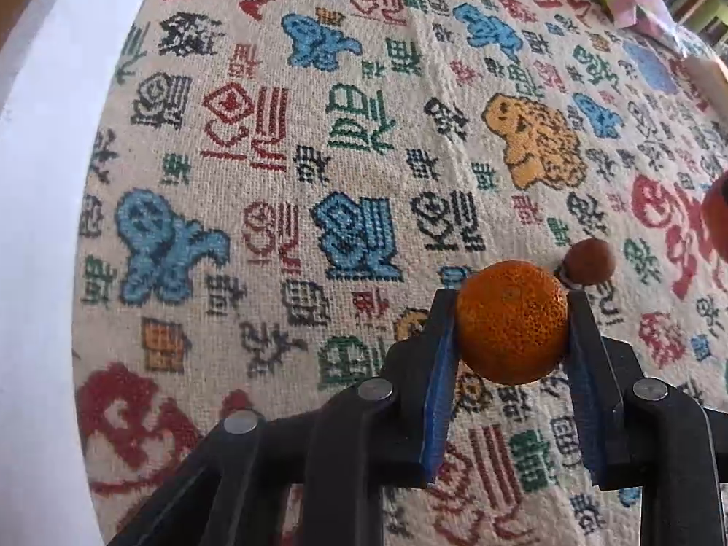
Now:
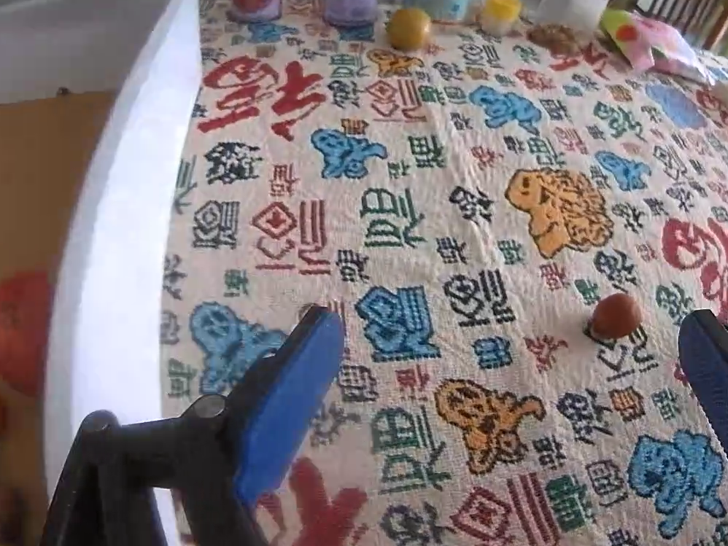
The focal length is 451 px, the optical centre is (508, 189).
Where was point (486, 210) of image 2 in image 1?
[462, 128]
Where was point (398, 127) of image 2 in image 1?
[376, 26]
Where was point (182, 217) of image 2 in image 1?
[123, 88]
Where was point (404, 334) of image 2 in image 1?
[364, 251]
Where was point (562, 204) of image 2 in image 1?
[538, 137]
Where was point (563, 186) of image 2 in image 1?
[540, 119]
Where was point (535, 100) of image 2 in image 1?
[518, 29]
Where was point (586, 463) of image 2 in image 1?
[551, 418]
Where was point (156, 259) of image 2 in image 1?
[86, 133]
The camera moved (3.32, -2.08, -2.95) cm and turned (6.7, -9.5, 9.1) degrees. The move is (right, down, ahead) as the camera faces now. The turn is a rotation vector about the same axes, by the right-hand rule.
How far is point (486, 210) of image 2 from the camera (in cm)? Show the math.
Match in image 1: (462, 128)
Lens distortion: small
With the camera's turn undone = (462, 128) rotated by (-6.7, 9.5, -9.1) degrees = (532, 183)
Parallax in x = 532 − 486 = 46 px
Pixels from centre = 532 − 508 = 24 px
Depth = (focal length × move right − pixels from centre × move ahead) / parallax = (451 × 3.32 − 24 × (-2.95)) / 46 = (1497.32 − (-70.8)) / 46 = 1568.12 / 46 = 34.1 cm
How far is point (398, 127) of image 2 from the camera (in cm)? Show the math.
Match in image 1: (376, 26)
Lens distortion: too large to triangulate
Depth ≈ 38.3 cm
